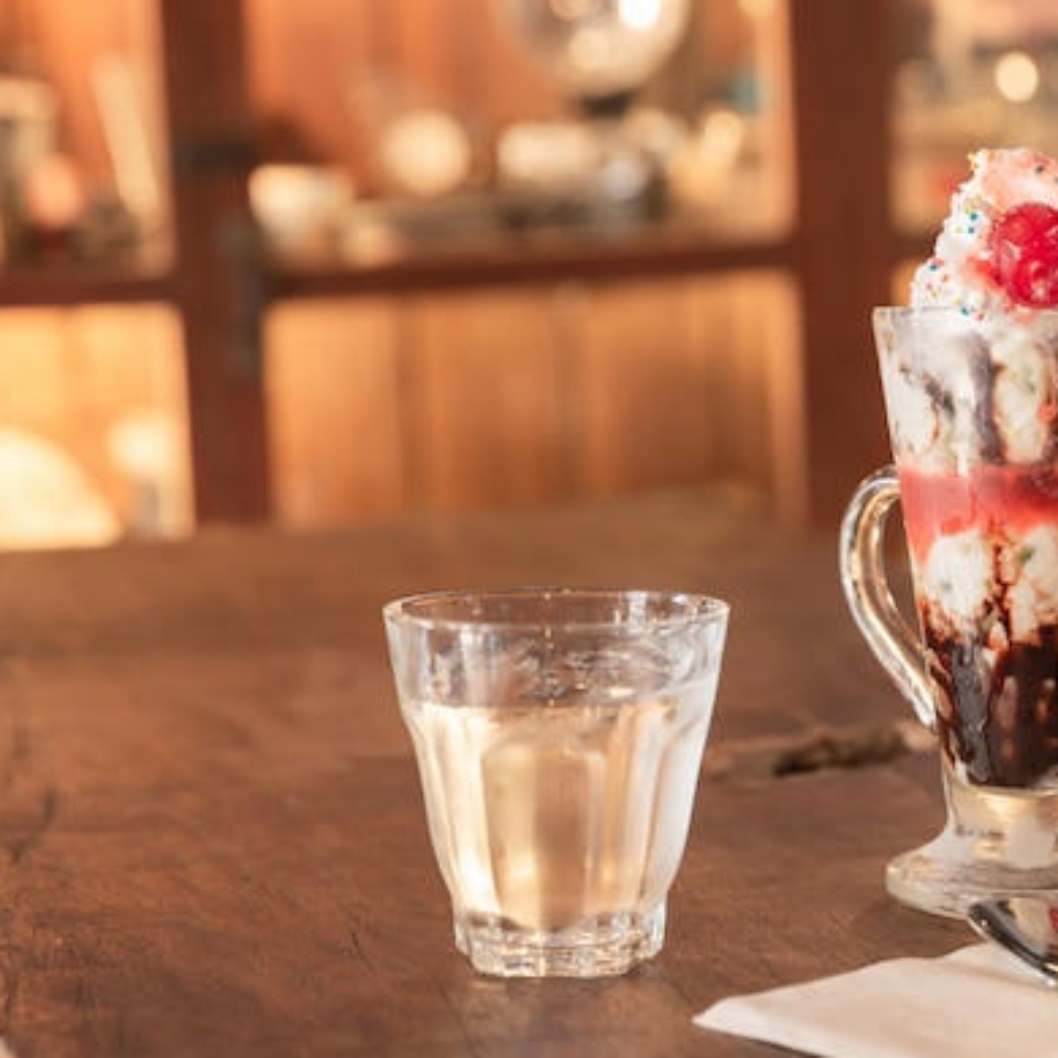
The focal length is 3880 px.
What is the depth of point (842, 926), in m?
0.96
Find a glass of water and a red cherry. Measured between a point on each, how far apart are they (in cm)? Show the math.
Glass of water: at (557, 763), depth ≈ 94.1 cm
Red cherry: at (1034, 256), depth ≈ 96.8 cm
Gap across the image ≈ 17.2 cm
Depth gap = 96.8 − 94.1 = 2.7 cm
Distance = √(gap across the image² + depth gap²) = √(17.2² + 2.7²) = 17.4 cm
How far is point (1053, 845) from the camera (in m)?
1.00
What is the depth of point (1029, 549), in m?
0.98
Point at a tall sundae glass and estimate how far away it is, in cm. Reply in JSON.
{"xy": [1015, 535], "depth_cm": 97.7}
